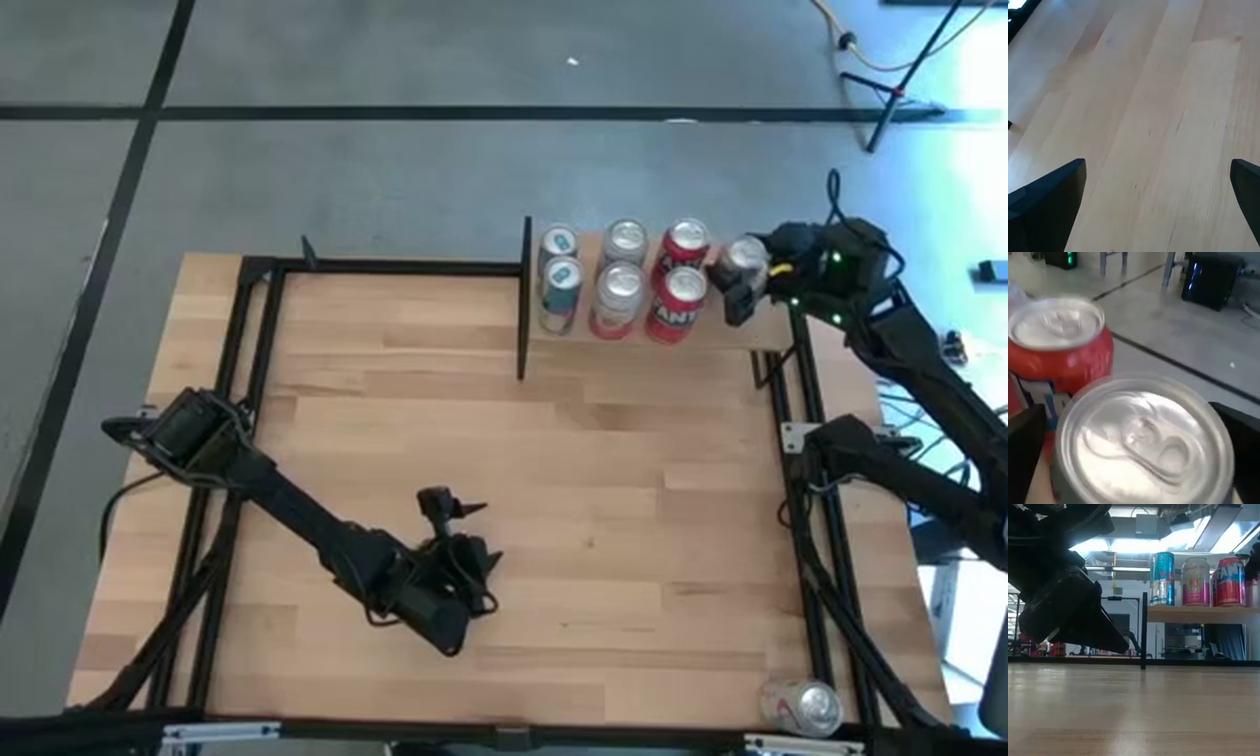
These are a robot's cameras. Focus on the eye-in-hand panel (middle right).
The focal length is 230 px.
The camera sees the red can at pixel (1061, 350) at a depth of 0.111 meters.
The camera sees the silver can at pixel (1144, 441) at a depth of 0.081 meters.
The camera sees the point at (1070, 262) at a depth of 2.898 meters.
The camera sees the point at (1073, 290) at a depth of 2.411 meters.
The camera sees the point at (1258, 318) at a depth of 2.181 meters.
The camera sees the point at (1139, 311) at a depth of 2.138 meters.
